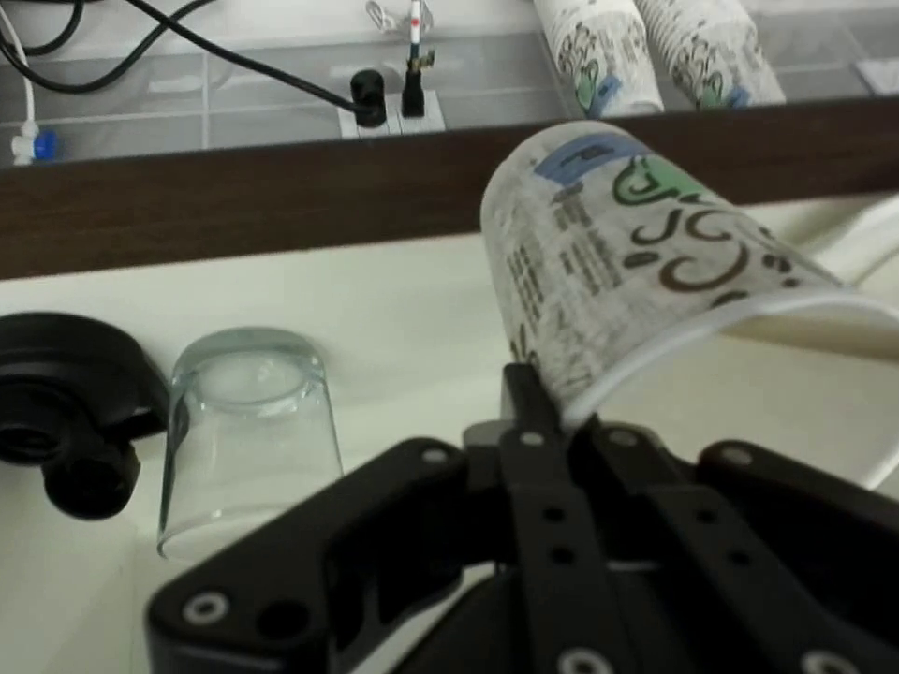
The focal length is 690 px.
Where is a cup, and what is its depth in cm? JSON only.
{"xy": [251, 436], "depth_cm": 30.5}
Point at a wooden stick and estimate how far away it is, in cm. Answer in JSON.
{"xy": [896, 344], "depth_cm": 14.9}
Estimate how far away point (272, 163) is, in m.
0.28
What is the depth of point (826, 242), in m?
0.28
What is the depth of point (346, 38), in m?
0.83
